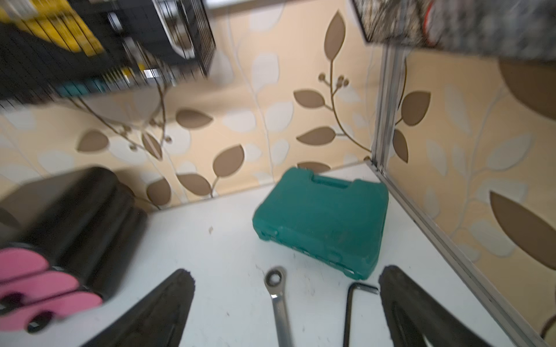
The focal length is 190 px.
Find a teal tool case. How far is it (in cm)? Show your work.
Pixel: (321, 214)
Endpoints: (256, 210), (382, 233)
Size in the image = sqrt((382 - 256)^2 + (233 - 210)^2) = 128 px
Physical size: about 24.0 cm
Depth = focal length * physical size / size in the image = 190 * 24.0 / 128 = 35.6 cm
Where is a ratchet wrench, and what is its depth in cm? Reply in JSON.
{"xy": [275, 277], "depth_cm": 35.5}
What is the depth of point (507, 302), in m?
0.29
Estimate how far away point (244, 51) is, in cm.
39.6
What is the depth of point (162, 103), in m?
0.42
